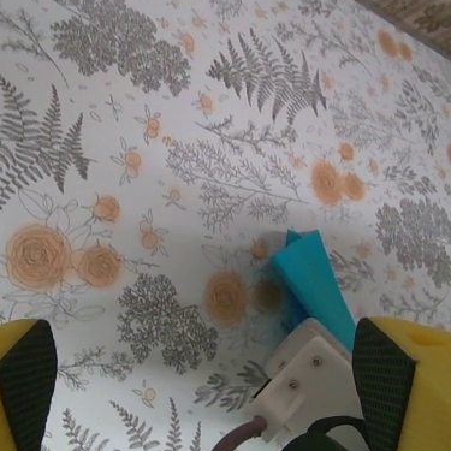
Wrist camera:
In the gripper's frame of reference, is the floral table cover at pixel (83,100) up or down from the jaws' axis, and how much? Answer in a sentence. In the gripper's frame, the vertical correction needed to align with the floral table cover at pixel (83,100) is 33 millimeters down.
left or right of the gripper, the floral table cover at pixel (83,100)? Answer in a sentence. From the hand's current position, the floral table cover is to the left.
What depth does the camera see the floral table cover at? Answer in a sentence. The range from the camera to the floral table cover is 343 millimeters.
